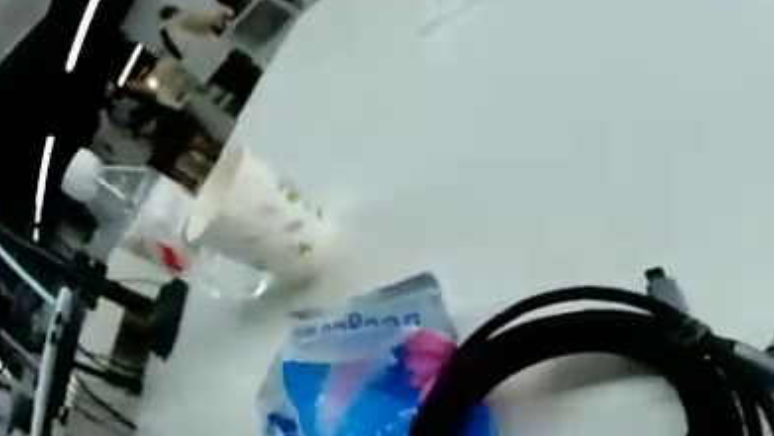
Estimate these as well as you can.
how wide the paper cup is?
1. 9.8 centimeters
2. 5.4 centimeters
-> 2
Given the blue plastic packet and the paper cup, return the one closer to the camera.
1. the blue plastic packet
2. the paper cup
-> 1
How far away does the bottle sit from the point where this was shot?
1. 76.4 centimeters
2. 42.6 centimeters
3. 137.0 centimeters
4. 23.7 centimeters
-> 4
